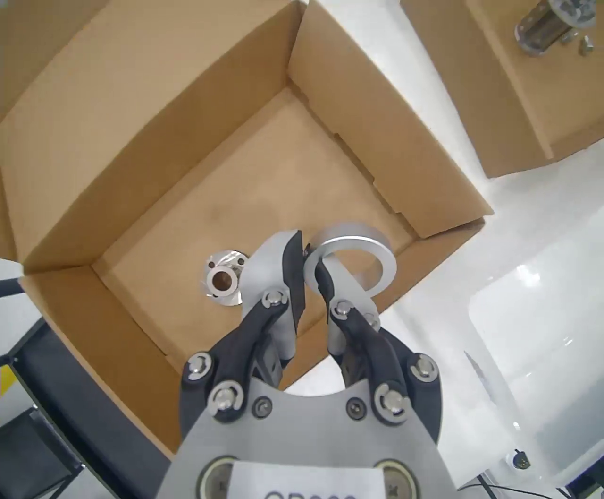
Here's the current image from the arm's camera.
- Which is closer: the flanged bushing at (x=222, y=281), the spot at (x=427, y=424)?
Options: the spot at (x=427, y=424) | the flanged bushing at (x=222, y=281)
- the spot at (x=427, y=424)
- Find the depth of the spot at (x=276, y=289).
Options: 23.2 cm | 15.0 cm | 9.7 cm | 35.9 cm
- 9.7 cm
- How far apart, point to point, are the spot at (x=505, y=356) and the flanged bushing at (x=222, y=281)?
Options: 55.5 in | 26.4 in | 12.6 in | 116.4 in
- 12.6 in
